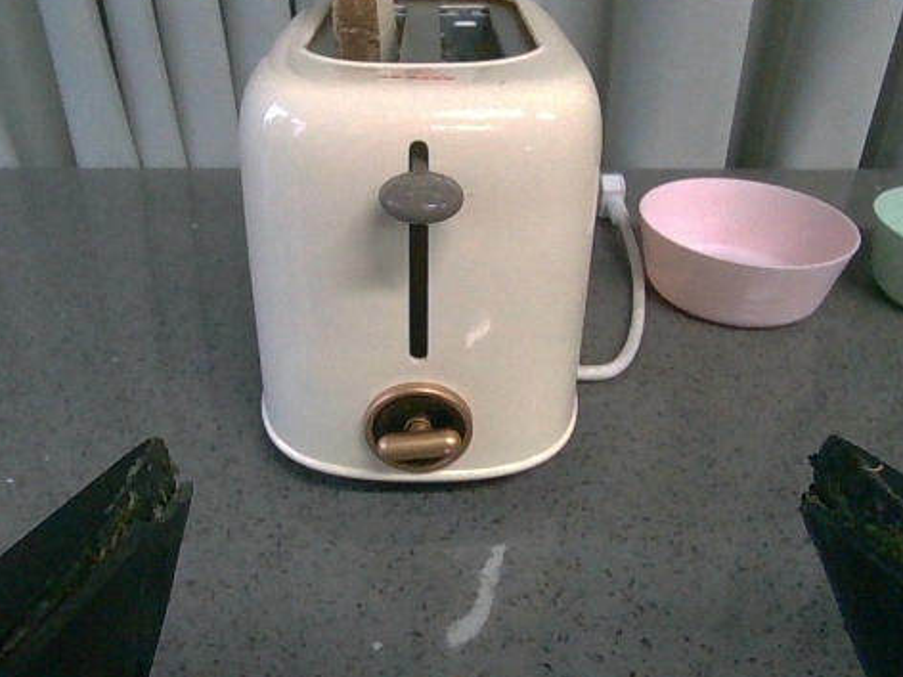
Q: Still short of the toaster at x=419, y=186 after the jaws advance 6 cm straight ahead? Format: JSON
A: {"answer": true}
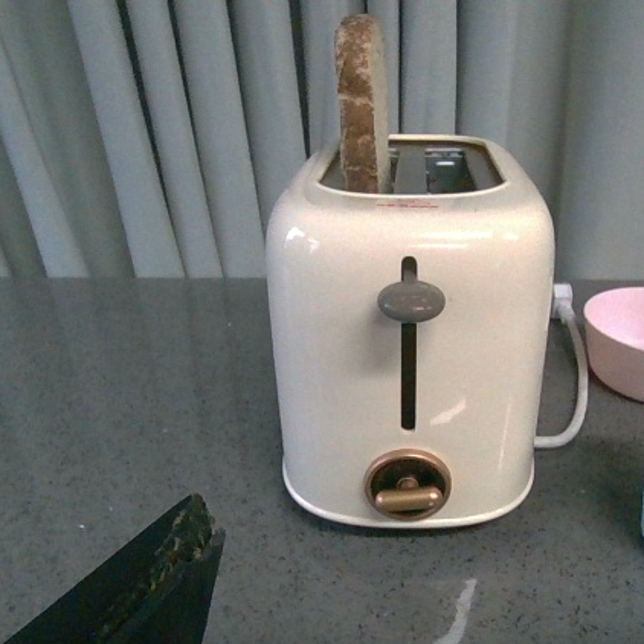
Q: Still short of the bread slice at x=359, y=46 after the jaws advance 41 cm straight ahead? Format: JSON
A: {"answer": false}
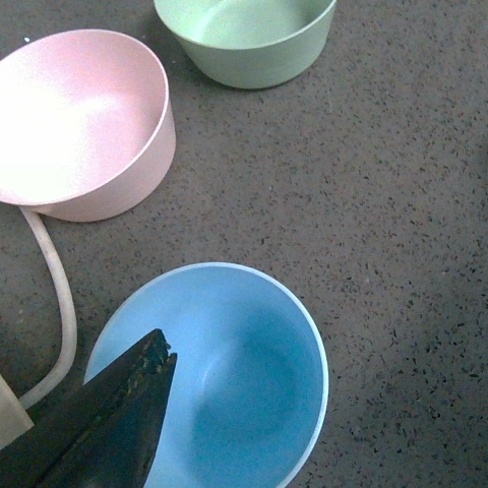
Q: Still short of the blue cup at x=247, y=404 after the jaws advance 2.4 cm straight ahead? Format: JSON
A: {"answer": true}
